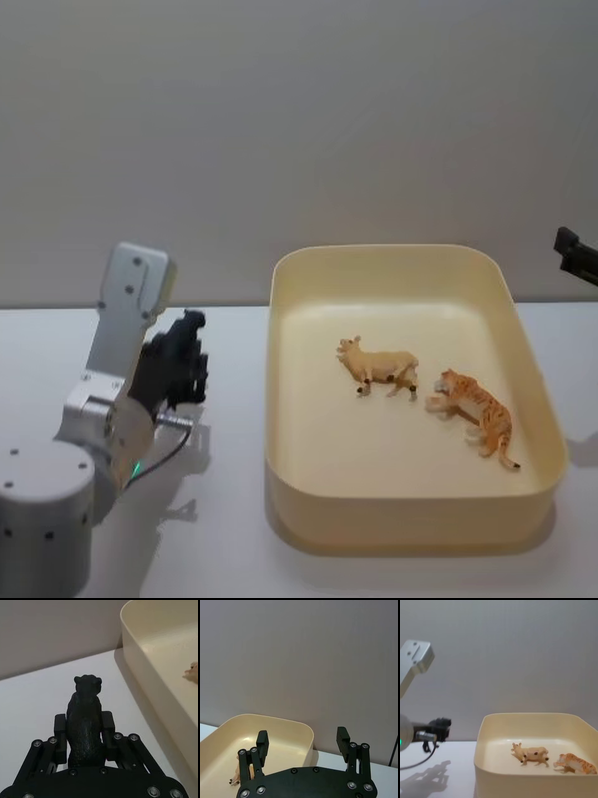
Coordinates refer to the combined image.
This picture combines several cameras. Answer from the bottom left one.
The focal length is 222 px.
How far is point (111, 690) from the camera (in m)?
0.306
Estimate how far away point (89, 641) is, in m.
0.329
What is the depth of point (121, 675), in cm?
32.4
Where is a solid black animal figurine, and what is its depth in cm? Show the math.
Location: (85, 724)
Edges: (66, 722), (102, 720)
Size in pixels = √((102 − 66)² + (722 − 720)²) = 36 px
True size ≈ 2.5 cm
Depth = focal length × true size / size in pixels = 222 × 2.5 / 36 = 15.4 cm
